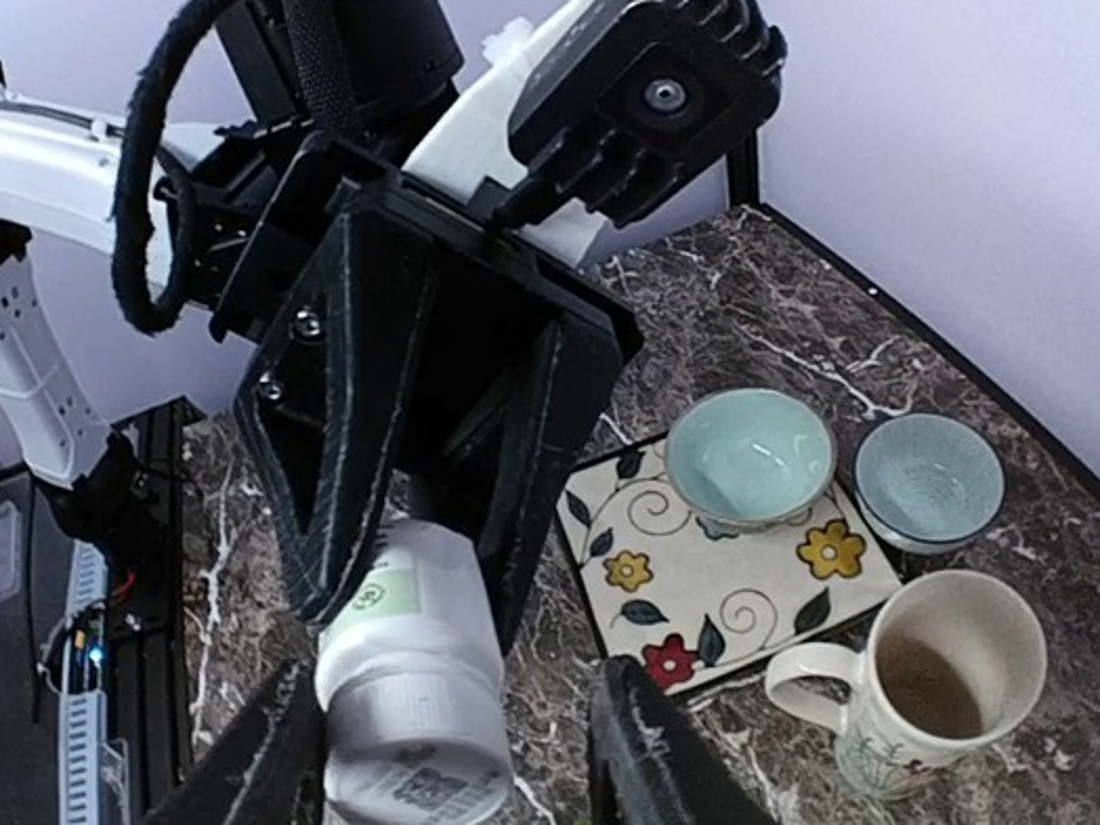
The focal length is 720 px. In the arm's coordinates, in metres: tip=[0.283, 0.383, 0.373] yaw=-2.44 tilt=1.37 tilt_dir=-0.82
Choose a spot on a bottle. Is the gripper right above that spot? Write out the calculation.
Bottle: at (412, 658)
Going straight down, the gripper lands at: (457, 690)
Gap right in the image ≈ -0.004 m
Gap up in the image ≈ 0.001 m
Image right, in the arm's axes = (cos(yaw), sin(yaw)) = (cos(-2.44), sin(-2.44)) = (-0.764, -0.645)
Image up, in the arm's axes = (-sin(yaw), cos(yaw)) = (0.645, -0.764)
Move = gap right * image right + gap up * image up = -0.004 * (-0.764, -0.645) + 0.001 * (0.645, -0.764) = (0.004, 0.002) m
Goal = tip + move = (0.283, 0.383) + (0.004, 0.002) = (0.287, 0.385) m
Length of the move = sqrt(0.004^2 + 0.002^2) = 0.004 m
Lined up (within 0.02 m)? 0.004 < 0.02, so yes
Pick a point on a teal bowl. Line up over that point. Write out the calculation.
Teal bowl: at (752, 450)
Going straight down, the gripper lands at: (457, 690)
Gap right in the image ≈ 0.144 m
Gap up in the image ≈ 0.290 m
Image right, in the arm's axes = (cos(yaw), sin(yaw)) = (cos(-2.44), sin(-2.44)) = (-0.764, -0.645)
Image up, in the arm's axes = (-sin(yaw), cos(yaw)) = (0.645, -0.764)
Move = gap right * image right + gap up * image up = 0.144 * (-0.764, -0.645) + 0.290 * (0.645, -0.764) = (0.077, -0.314) m
Goal = tip + move = (0.283, 0.383) + (0.077, -0.314) = (0.360, 0.069) m
Length of the move = sqrt(0.077^2 + (-0.314)^2) = 0.323 m
Lined up to begin with (within 0.02 m)? 0.323 >= 0.02, so no
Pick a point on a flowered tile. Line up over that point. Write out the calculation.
Flowered tile: at (687, 597)
Going straight down, the gripper lands at: (457, 690)
Gap right in the image ≈ 0.076 m
Gap up in the image ≈ 0.203 m
Image right, in the arm's axes = (cos(yaw), sin(yaw)) = (cos(-2.44), sin(-2.44)) = (-0.764, -0.645)
Image up, in the arm's axes = (-sin(yaw), cos(yaw)) = (0.645, -0.764)
Move = gap right * image right + gap up * image up = 0.076 * (-0.764, -0.645) + 0.203 * (0.645, -0.764) = (0.073, -0.204) m
Goal = tip + move = (0.283, 0.383) + (0.073, -0.204) = (0.356, 0.179) m
Length of the move = sqrt(0.073^2 + (-0.204)^2) = 0.217 m
Lined up to begin with (within 0.02 m)? 0.217 >= 0.02, so no
